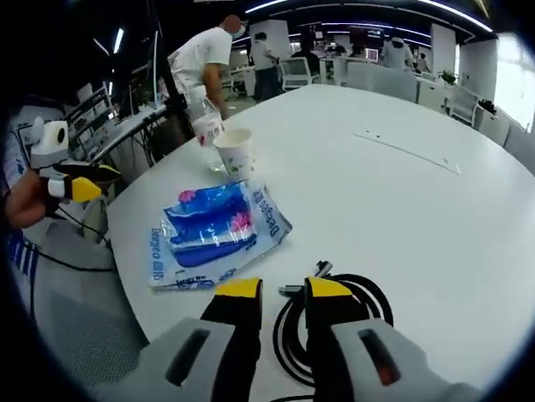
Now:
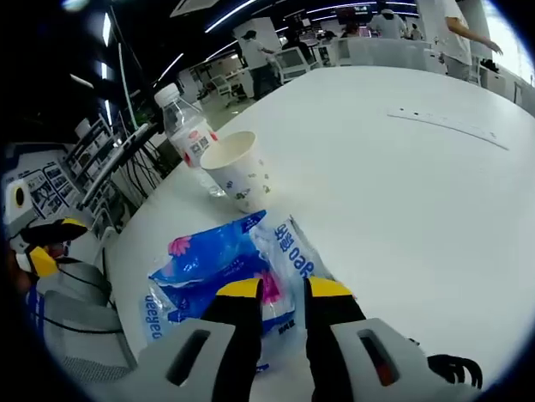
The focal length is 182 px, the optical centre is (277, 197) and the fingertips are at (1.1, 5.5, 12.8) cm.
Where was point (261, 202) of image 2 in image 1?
[247, 175]
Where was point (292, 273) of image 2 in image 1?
[259, 214]
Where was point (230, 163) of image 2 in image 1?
[233, 147]
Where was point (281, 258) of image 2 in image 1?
[254, 206]
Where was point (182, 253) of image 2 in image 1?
[188, 200]
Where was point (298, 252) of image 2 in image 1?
[265, 203]
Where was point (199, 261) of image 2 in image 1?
[201, 205]
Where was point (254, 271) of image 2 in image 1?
[237, 211]
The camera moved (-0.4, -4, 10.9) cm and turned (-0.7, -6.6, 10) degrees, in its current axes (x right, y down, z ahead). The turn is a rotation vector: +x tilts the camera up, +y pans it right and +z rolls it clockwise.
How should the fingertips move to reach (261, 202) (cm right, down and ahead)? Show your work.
Same point in image 1: (247, 175)
Lens distortion: small
Without the rotation = (247, 175) rotated by (0.7, 6.6, -10) degrees = (265, 177)
Shift in y = 177 - 202 = -25 px
Pixels from centre = 177 - 197 = -20 px
Depth = (focal length * move down - pixels from centre * move ahead) / shift = (182 * (-4) - (-20) * 10.9) / (-25) = (-728 - (-218)) / (-25) = -510 / (-25) = 20.4 cm
Right of the camera = (x - centre x) * depth / focal length = (261 - 277) * 20.4 / 182 = -1.8 cm
Down from the camera = (y - centre y) * depth / focal length = (202 - 197) * 20.4 / 182 = 0.6 cm
From the fingertips = (right, down, depth) - fingertips = (-1.8, 0.6, 20.4) - (1.1, 5.5, 12.8) = (-2.9, -4.9, 7.6) cm
Would the fingertips close on that exact spot? no
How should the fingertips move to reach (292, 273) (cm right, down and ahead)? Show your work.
Same point in image 1: (259, 214)
Lens distortion: too large to triangulate
Depth by eye: about 13.7 cm
Right of the camera: about 1.2 cm
Down from the camera: about 6.1 cm
From the fingertips = (right, down, depth) - fingertips = (1.2, 6.1, 13.7) - (1.1, 5.5, 12.8) = (0.1, 0.6, 0.9) cm
Would the fingertips close on that exact spot? maybe
